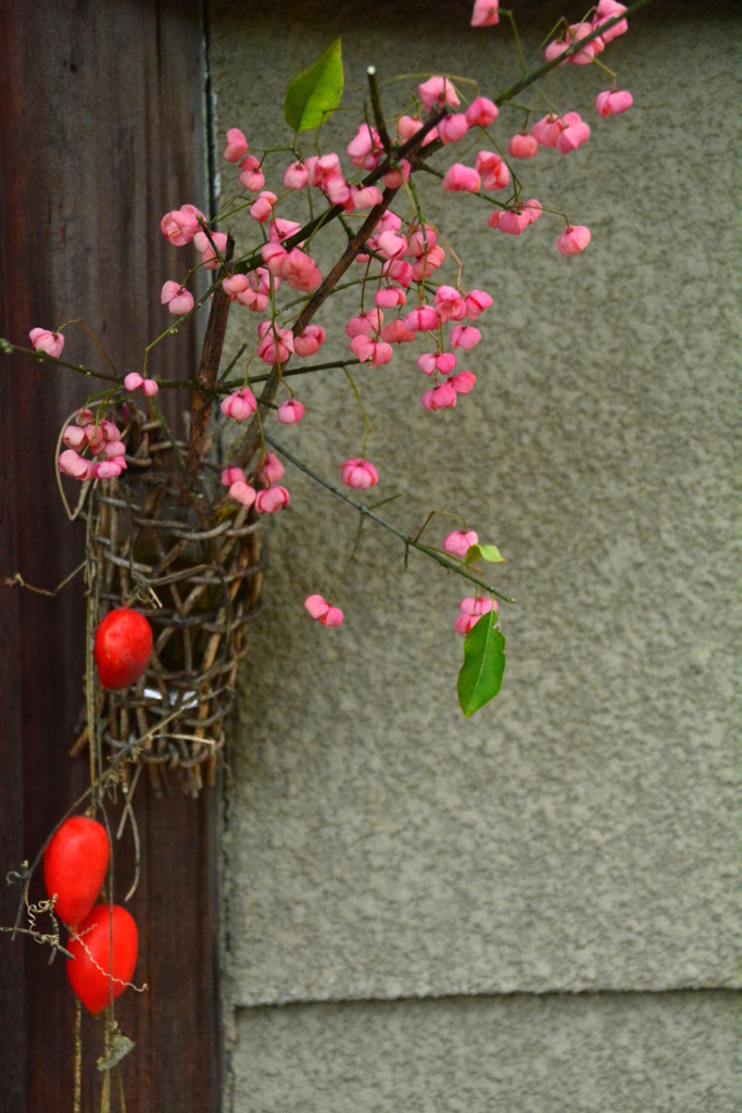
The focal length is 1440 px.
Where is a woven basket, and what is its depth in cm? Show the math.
Pixel: (175, 605)
Opposite edges: (154, 422), (188, 792)
Size in pixels = √((188 − 154)² + (792 − 422)²) = 372 px
Physical size ≈ 20.6 cm
Depth = focal length × physical size ÷ size in pixels = 1440 × 20.6 ÷ 372 = 79.7 cm
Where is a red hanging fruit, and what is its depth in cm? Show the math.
Pixel: (99, 954)
Opposite edges: (90, 1011), (114, 905)
Size in pixels = √((114 − 90)² + (1011 − 905)²) = 109 px
Physical size ≈ 5.8 cm
Depth = focal length × physical size ÷ size in pixels = 1440 × 5.8 ÷ 109 = 76.6 cm
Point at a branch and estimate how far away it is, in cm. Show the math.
Pixel: (206, 374)
Opposite edges: (185, 497), (229, 234)
Size in pixels = √((229 − 185)² + (497 − 234)²) = 267 px
Physical size ≈ 13.9 cm
Depth = focal length × physical size ÷ size in pixels = 1440 × 13.9 ÷ 267 = 75.0 cm
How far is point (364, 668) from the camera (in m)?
0.906
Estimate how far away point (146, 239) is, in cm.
88.3
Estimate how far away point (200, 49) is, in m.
0.909
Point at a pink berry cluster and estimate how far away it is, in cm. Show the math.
Pixel: (93, 446)
Opposite edges: (79, 411), (102, 478)
Size in pixels = √((102 − 79)² + (478 − 411)²) = 71 px
Physical size ≈ 3.7 cm
Depth = focal length × physical size ÷ size in pixels = 1440 × 3.7 ÷ 71 = 75.0 cm
